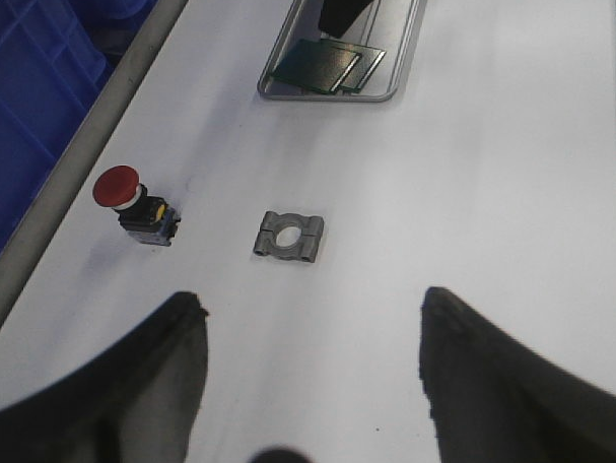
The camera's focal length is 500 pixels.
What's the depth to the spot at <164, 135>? ~50.5cm.
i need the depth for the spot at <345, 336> ~36.0cm.
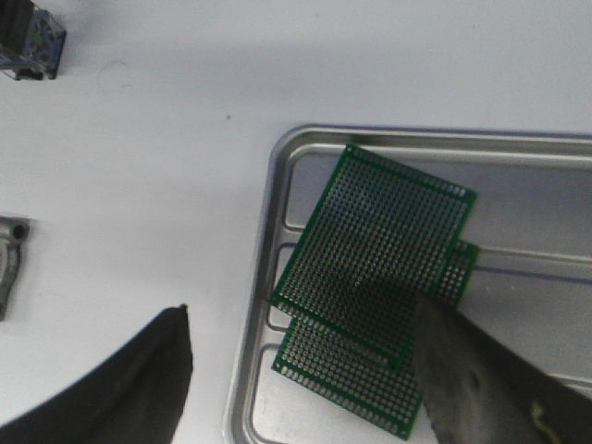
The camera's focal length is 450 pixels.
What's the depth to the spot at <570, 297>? ~17.3cm.
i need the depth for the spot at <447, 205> ~18.9cm.
